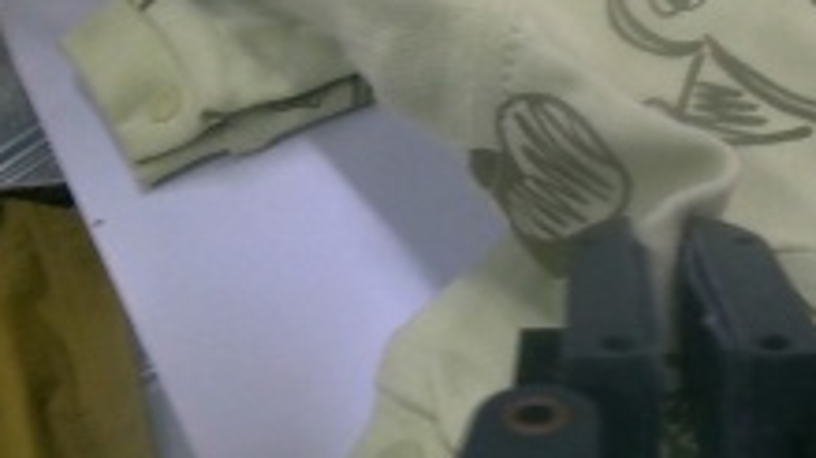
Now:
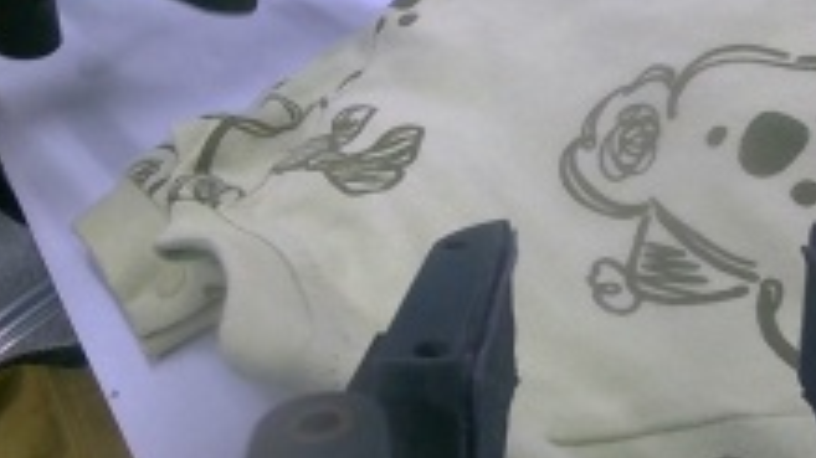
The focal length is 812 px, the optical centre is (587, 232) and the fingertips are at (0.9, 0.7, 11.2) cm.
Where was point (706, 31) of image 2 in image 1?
out of view
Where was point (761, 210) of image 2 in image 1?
out of view
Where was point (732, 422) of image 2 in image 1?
[790, 256]
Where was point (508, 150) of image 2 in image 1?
out of view
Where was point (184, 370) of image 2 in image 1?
[181, 200]
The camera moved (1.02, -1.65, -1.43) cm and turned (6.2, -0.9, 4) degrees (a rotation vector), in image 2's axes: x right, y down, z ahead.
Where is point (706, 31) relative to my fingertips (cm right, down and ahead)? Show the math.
Same point in image 1: out of view, so can't triangulate
Depth ≈ 20.1 cm
Right of the camera = (x − centre x) × depth / focal length = (706 − 587) × 20.1 / 812 = 2.9 cm
Down from the camera = (y − centre y) × depth / focal length = (31 − 232) × 20.1 / 812 = -5.0 cm
From the fingertips = (right, down, depth) − fingertips = (2.9, -5.0, 20.1) − (0.9, 0.7, 11.2) = (2.0, -5.7, 8.9) cm
Between the fingers? no
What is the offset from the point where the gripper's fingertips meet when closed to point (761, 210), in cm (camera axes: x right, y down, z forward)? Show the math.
Same point in image 1: out of view, so can't triangulate
Depth ≈ 17.0 cm
Right of the camera = (x − centre x) × depth / focal length = (761 − 587) × 17.0 / 812 = 3.6 cm
Down from the camera = (y − centre y) × depth / focal length = (210 − 232) × 17.0 / 812 = -0.5 cm
From the fingertips = (right, down, depth) − fingertips = (3.6, -0.5, 17.0) − (0.9, 0.7, 11.2) = (2.7, -1.2, 5.8) cm
Between the fingers? no
